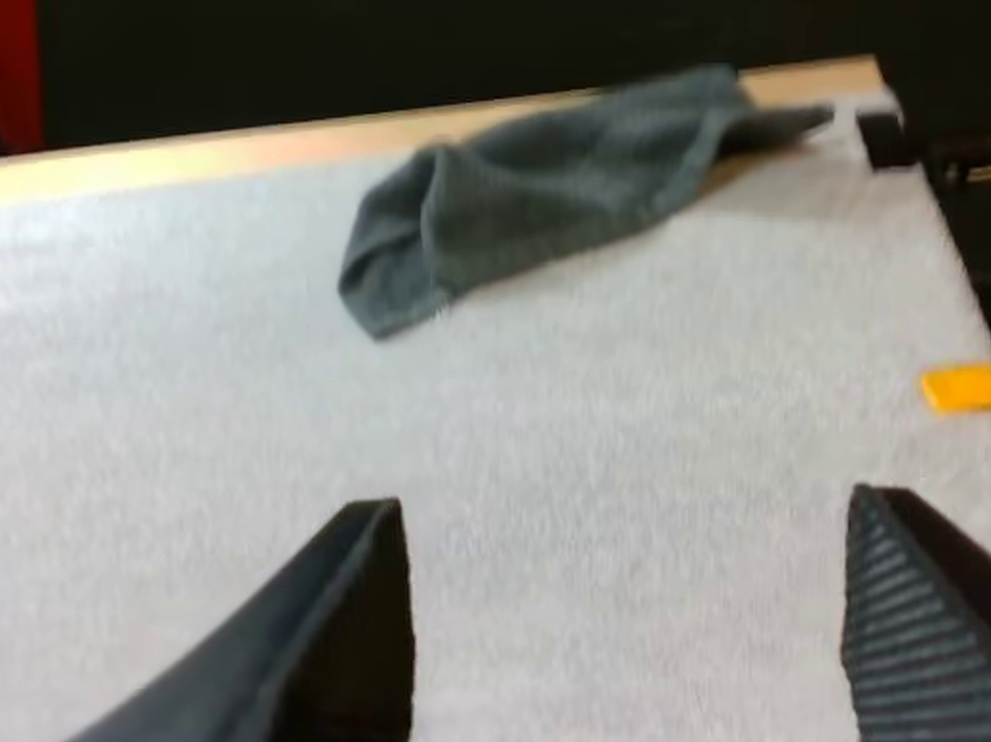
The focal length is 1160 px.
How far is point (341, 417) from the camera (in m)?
0.567
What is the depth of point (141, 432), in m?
0.579
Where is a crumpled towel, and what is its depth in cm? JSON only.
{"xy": [558, 189], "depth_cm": 64.4}
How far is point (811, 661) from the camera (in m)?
0.434
